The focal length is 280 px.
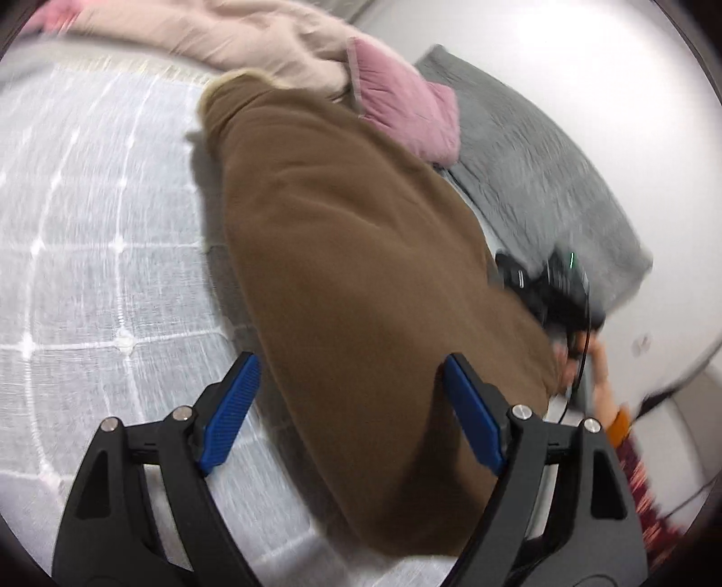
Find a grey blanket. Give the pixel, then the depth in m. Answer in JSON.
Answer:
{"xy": [542, 149], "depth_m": 0.982}

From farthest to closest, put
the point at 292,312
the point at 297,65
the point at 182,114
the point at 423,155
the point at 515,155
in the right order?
the point at 515,155 > the point at 423,155 > the point at 297,65 > the point at 182,114 > the point at 292,312

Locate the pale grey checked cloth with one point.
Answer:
(90,235)

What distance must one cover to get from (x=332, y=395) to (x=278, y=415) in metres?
0.056

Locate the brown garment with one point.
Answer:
[352,253]

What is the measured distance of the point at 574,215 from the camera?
0.929 m

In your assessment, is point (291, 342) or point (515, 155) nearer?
point (291, 342)

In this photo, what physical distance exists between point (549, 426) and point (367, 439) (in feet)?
0.232

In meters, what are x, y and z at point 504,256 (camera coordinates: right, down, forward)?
(0.543, -0.113, 0.882)

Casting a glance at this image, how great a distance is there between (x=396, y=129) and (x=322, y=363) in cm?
74.2

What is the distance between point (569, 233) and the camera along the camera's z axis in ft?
3.122

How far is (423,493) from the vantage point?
0.300ft

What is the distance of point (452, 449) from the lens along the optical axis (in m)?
0.098

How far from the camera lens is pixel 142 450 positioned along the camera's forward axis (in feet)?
0.174

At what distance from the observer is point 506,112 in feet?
3.447

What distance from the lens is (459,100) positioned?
3.849ft

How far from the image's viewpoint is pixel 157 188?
6.65 inches

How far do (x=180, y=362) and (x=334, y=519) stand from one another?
0.409 ft

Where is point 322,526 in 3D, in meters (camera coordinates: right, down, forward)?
(-0.017, 0.135, 0.113)

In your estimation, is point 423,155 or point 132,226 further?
point 423,155
